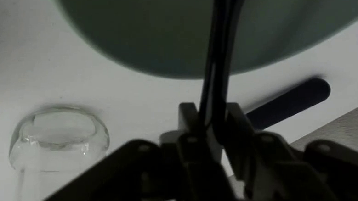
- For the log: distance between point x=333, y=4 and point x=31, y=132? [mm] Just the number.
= 235
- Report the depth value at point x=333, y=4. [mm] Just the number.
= 175
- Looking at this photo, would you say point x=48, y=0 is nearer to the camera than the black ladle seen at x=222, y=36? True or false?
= false
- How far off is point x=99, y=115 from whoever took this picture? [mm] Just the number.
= 309
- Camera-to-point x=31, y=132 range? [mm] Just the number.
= 272
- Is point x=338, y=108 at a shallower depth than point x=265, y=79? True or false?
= false
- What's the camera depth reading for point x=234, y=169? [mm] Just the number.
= 149
